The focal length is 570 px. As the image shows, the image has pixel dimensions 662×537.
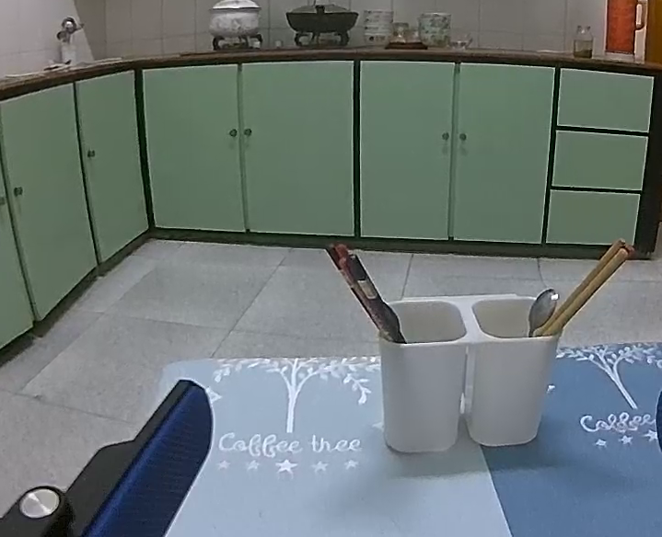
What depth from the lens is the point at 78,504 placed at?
0.261 ft

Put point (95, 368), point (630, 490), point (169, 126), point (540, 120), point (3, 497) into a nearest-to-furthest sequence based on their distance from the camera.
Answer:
point (630, 490), point (3, 497), point (95, 368), point (540, 120), point (169, 126)

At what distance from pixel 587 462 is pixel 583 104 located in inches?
67.81

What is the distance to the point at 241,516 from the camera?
1.390 ft

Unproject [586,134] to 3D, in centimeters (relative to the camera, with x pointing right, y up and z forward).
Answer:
(92.6, 48.8, 187.3)

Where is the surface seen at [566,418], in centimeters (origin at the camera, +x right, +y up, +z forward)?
(22.5, -15.2, 50.5)

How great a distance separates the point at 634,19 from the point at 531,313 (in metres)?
1.918

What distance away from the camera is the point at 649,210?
6.313 feet

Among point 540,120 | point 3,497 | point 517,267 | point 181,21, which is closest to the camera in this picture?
point 3,497

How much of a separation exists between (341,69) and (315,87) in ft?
0.398

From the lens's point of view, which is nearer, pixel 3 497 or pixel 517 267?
pixel 3 497

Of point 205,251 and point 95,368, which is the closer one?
point 95,368

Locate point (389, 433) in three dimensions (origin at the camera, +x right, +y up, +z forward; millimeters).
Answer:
(49, -147, 486)

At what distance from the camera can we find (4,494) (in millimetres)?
1048

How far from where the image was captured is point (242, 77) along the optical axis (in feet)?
6.842

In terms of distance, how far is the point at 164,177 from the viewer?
233.7cm

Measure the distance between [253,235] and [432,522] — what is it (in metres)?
2.011

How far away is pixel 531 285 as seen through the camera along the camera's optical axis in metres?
1.893

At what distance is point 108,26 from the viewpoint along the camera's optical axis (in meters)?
2.663

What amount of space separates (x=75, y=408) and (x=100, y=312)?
54.7 cm

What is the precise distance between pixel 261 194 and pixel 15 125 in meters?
1.051

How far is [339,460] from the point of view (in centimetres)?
48.3
